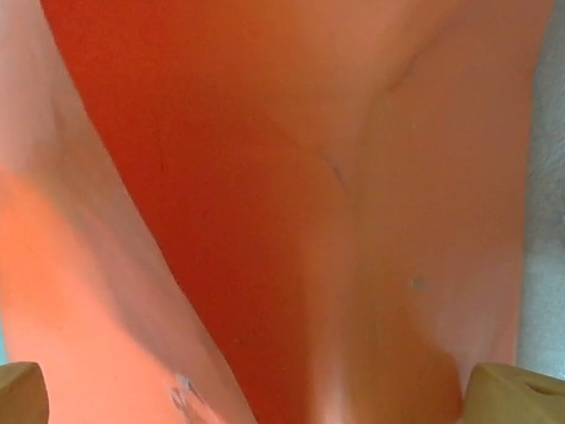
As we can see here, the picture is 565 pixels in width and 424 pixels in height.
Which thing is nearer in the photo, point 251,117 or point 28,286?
point 251,117

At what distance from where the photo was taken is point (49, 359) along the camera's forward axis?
136mm

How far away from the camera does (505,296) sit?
4.49 inches

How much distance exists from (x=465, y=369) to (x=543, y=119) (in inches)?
2.29

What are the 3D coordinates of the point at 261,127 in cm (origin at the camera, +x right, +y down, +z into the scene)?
(-0.3, -1.3, 7.8)

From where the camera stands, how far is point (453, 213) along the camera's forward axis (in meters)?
0.097

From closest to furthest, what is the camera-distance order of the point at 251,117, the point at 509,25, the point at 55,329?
the point at 251,117 → the point at 509,25 → the point at 55,329

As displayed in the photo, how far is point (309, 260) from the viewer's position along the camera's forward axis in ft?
0.263

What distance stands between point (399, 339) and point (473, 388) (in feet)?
0.064

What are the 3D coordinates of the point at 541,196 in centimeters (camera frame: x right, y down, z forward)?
(6.0, -0.4, 11.8)

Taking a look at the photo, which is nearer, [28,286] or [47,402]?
[47,402]

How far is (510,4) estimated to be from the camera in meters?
0.099

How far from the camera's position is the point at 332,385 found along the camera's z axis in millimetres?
81

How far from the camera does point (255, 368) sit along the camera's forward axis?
8.0 centimetres

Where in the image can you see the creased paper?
(268, 161)

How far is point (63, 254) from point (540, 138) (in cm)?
11.2

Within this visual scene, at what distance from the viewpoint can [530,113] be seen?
11.4 centimetres
